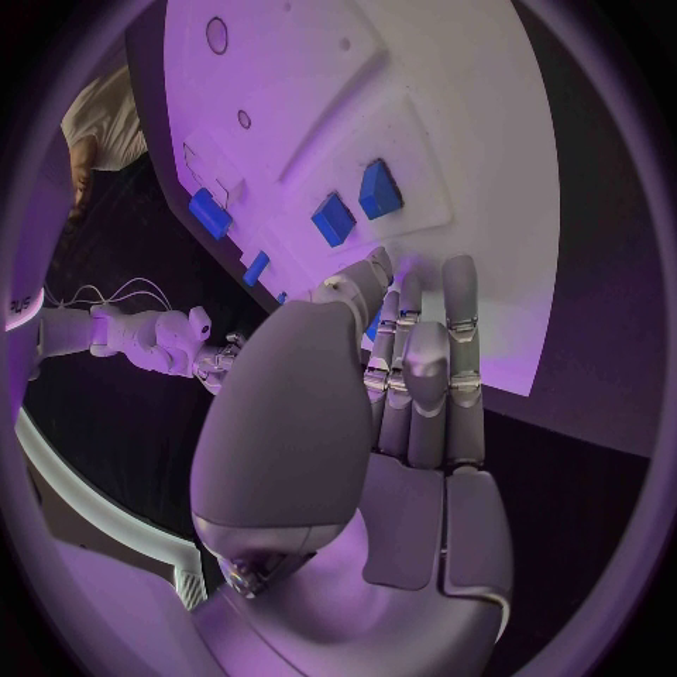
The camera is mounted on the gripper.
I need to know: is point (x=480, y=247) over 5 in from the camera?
no
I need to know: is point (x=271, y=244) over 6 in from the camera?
yes
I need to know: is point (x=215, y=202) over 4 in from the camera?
yes
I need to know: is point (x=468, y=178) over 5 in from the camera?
no
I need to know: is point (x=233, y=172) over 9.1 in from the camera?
no
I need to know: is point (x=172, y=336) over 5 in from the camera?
yes
